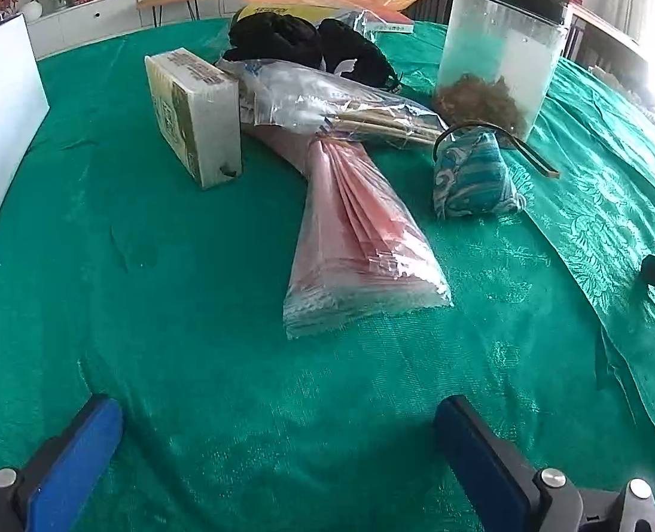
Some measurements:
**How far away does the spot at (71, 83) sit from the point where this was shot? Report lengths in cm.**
Roughly 27.9cm from the viewpoint.

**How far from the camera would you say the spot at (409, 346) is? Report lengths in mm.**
About 131mm.

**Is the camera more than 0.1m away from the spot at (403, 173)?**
yes

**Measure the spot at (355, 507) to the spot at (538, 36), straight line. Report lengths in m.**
The distance is about 0.268m.

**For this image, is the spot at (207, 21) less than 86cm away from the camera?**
yes

